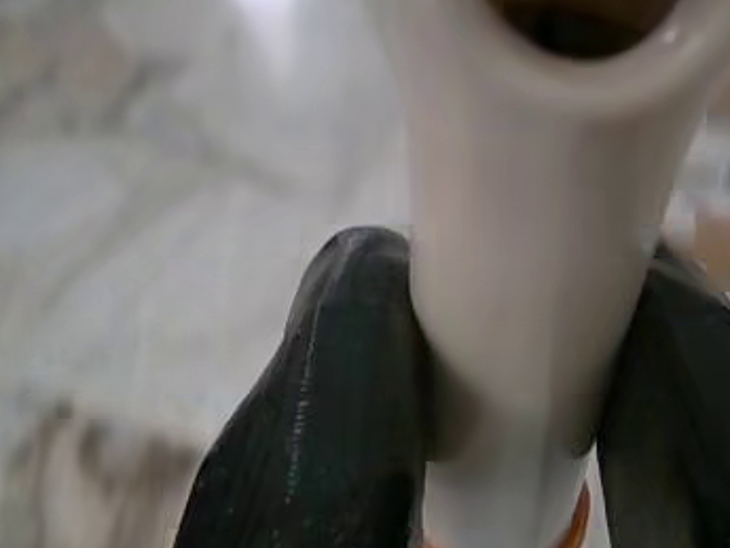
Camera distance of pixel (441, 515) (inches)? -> Approximately 3.9 inches.
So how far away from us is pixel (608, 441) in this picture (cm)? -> Around 8.4 centimetres.
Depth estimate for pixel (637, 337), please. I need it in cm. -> The depth is 7.8 centimetres.
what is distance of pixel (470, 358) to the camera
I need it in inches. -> 3.0 inches from the camera.
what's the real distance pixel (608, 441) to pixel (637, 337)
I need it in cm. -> Best guess: 1.2 centimetres.
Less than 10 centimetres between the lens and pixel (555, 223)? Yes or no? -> yes
